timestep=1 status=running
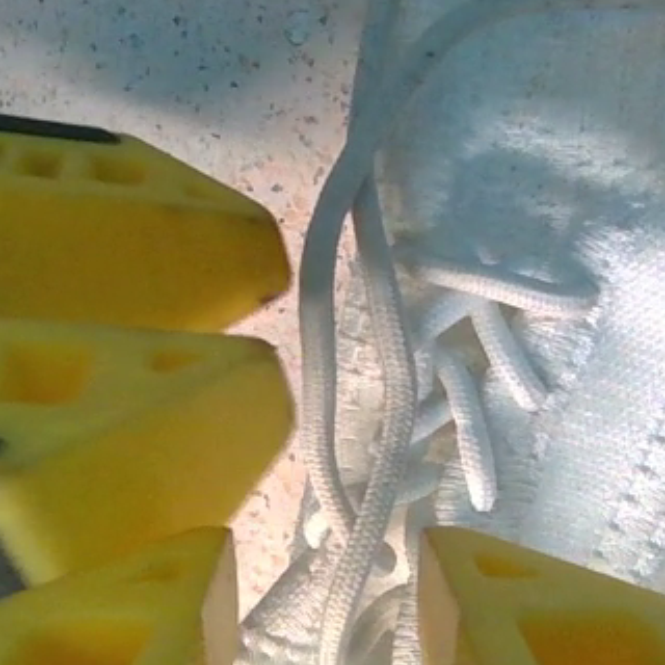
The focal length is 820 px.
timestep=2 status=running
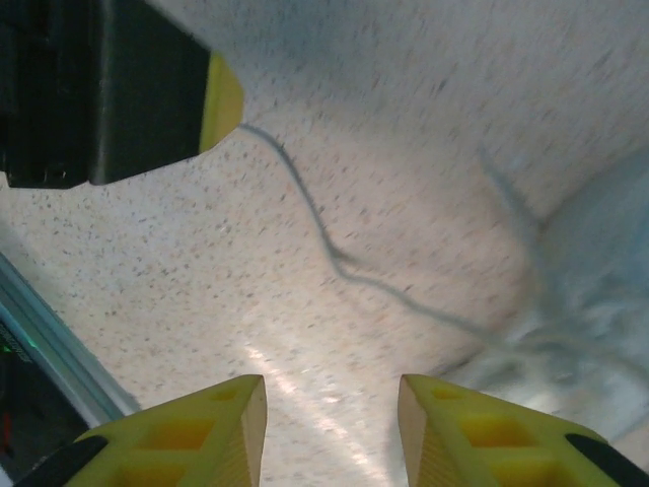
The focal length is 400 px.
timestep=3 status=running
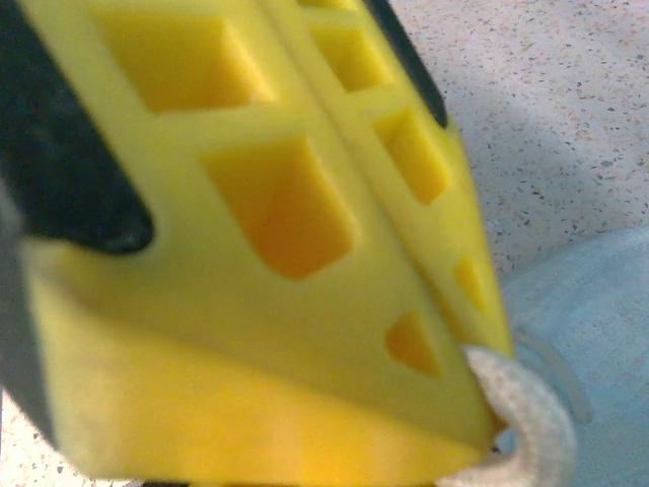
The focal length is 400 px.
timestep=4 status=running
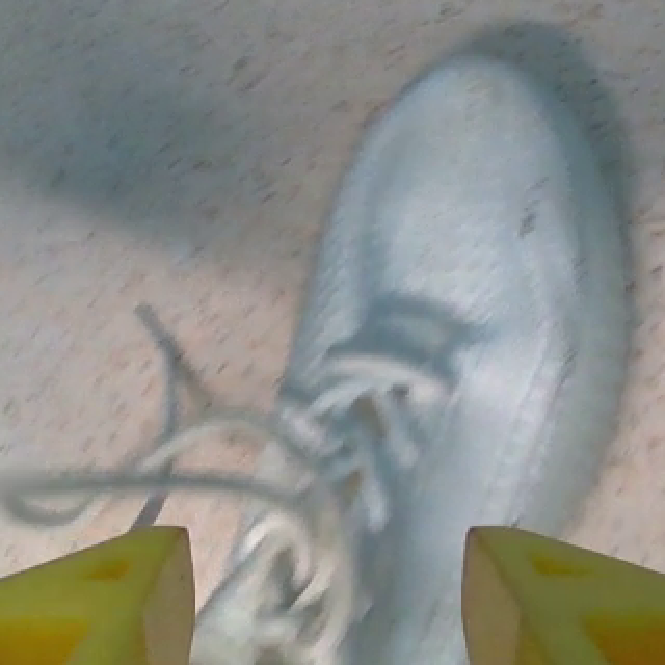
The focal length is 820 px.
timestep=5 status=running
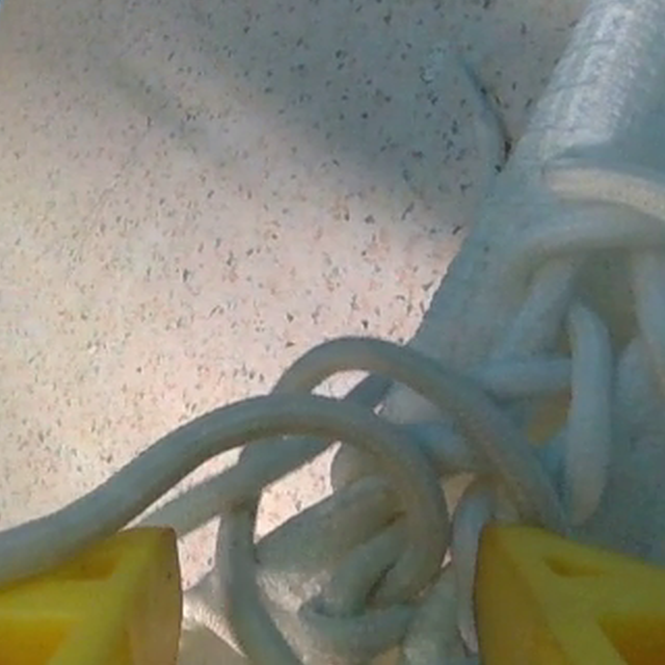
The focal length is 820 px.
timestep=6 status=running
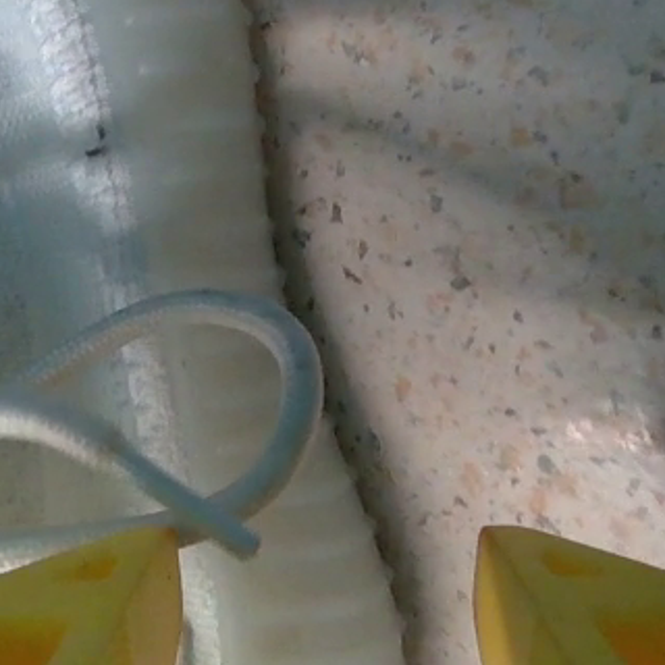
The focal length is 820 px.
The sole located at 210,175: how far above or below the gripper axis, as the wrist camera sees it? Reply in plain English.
Shift 3.0 centimetres up to line up.
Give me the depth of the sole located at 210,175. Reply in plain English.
12.3 centimetres.
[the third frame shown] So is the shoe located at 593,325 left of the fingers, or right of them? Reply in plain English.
right
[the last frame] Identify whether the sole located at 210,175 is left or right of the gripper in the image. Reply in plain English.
Going by the photo, left.
